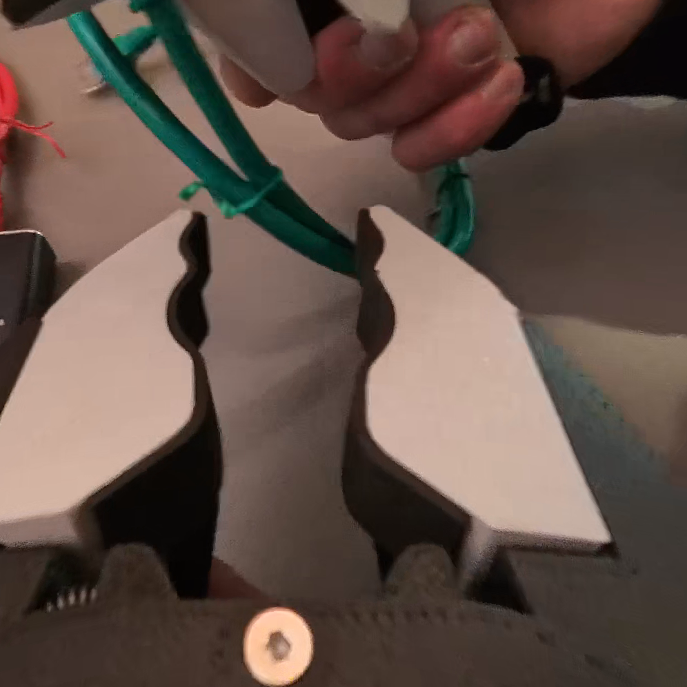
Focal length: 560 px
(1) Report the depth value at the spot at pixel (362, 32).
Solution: 12.8 centimeters
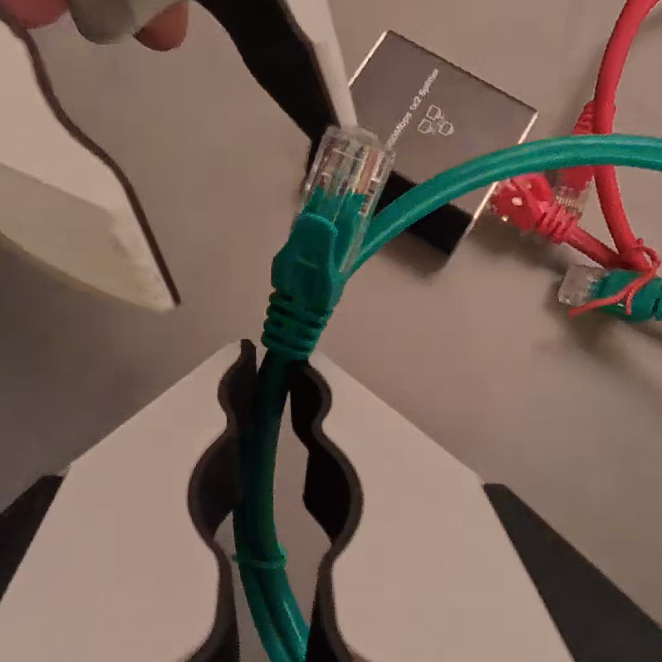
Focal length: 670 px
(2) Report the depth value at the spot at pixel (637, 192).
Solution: 25.6 centimeters
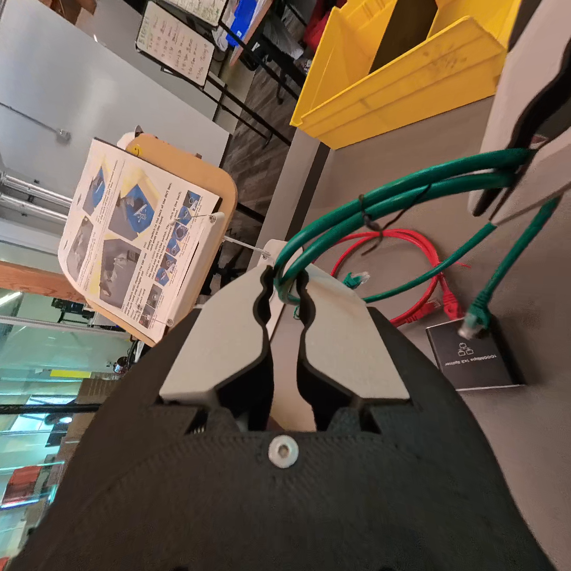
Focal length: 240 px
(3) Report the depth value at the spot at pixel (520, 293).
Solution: 20.2 centimeters
